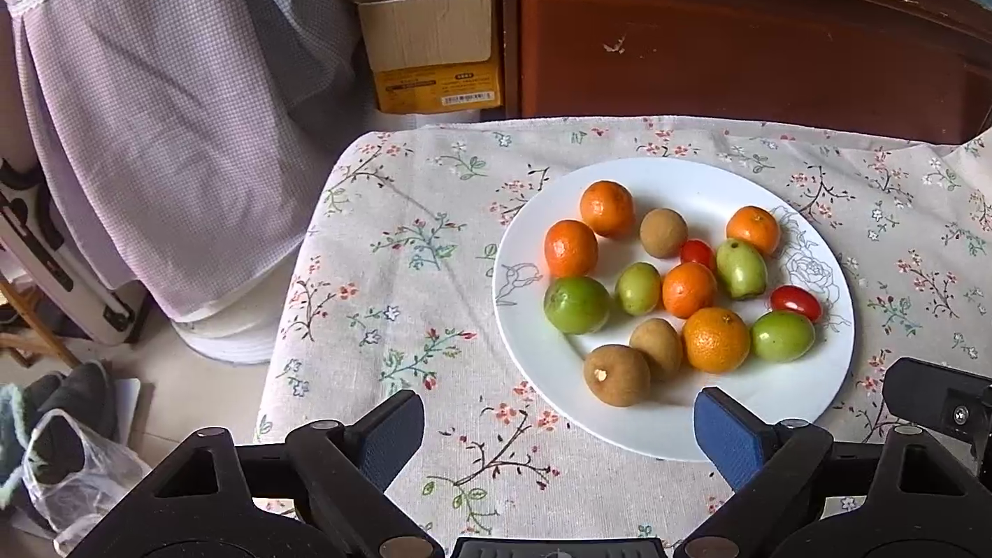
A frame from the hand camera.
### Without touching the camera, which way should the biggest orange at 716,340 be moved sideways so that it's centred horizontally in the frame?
left

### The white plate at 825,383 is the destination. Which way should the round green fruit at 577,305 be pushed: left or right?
right

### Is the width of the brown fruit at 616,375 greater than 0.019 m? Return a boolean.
true

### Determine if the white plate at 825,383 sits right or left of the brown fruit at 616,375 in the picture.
right

